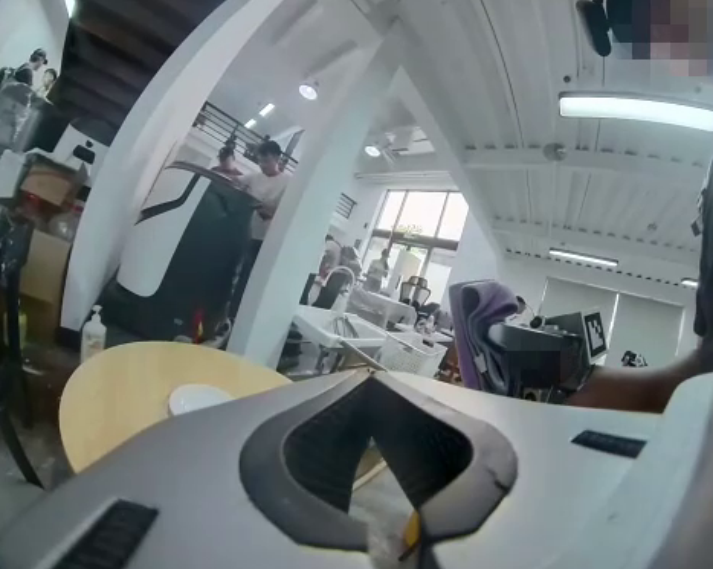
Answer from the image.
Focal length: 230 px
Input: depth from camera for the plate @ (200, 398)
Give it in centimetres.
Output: roughly 42.8 centimetres
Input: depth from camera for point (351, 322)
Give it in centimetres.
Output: roughly 161.1 centimetres
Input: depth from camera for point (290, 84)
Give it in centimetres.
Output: roughly 456.1 centimetres
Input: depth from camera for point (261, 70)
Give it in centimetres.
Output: roughly 428.9 centimetres
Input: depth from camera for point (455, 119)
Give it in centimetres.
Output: roughly 174.6 centimetres
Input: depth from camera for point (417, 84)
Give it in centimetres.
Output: roughly 133.3 centimetres
